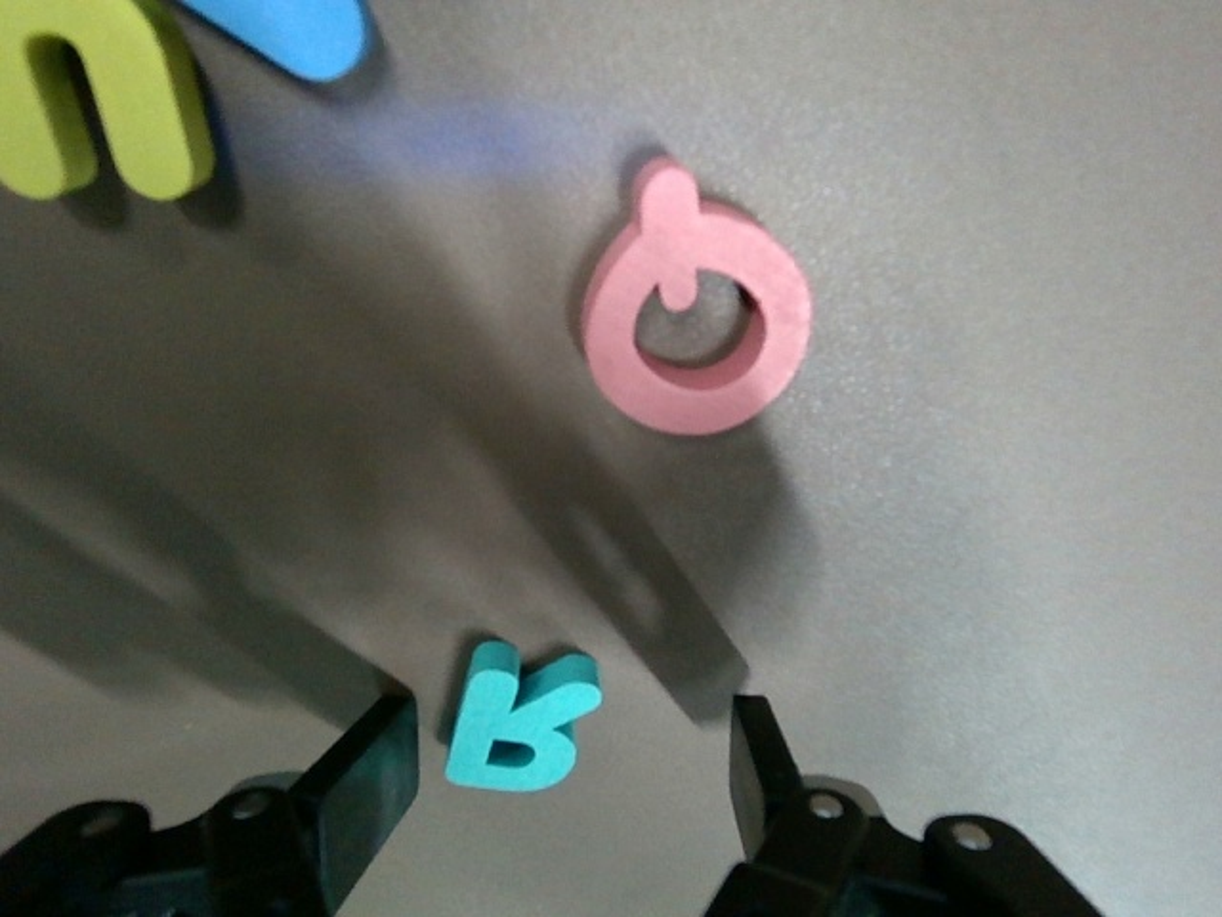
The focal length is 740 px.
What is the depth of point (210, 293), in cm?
10.3
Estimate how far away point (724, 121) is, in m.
0.098
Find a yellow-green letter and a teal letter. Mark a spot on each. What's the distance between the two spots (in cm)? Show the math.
Yellow-green letter: at (102, 106), depth ≈ 8.4 cm
Teal letter: at (520, 719), depth ≈ 14.2 cm
Gap in the image plane ≈ 9.8 cm
Depth gap = 14.2 − 8.4 = 5.8 cm
Distance = √(gap in the image plane² + depth gap²) = √(9.8² + 5.8²) = 11.4 cm
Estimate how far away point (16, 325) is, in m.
0.103
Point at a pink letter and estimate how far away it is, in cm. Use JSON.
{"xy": [697, 321], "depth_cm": 11.2}
